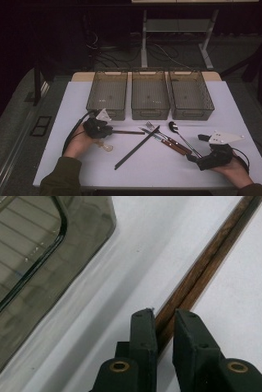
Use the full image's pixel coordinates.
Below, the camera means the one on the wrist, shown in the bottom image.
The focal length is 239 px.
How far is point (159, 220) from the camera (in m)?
0.143
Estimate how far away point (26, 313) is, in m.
0.111
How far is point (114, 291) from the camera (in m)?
0.130
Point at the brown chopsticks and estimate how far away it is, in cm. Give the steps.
Pixel: (217, 243)
Endpoints: (198, 257), (216, 270)
Size in pixels = sqrt((216 - 198)^2 + (270 - 257)^2) = 22 px
Physical size ≈ 1.2 cm
Distance = focal length * physical size / size in pixels = 239 * 1.2 / 22 = 13.0 cm
